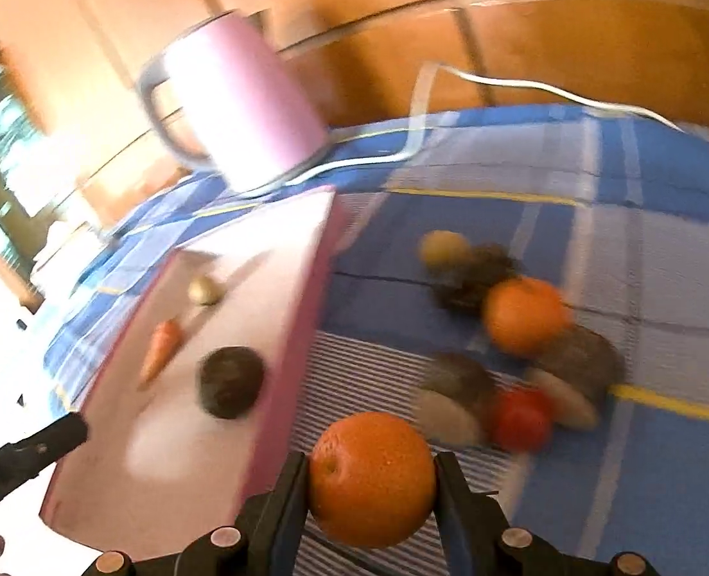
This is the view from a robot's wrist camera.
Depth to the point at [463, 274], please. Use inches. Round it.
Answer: 8 inches.
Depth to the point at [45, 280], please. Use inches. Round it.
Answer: 25 inches.
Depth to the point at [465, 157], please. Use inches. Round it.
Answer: 14 inches.
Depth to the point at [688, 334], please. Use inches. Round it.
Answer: 6 inches.
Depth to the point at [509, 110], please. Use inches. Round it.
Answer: 16 inches.
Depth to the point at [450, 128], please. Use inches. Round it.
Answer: 17 inches.
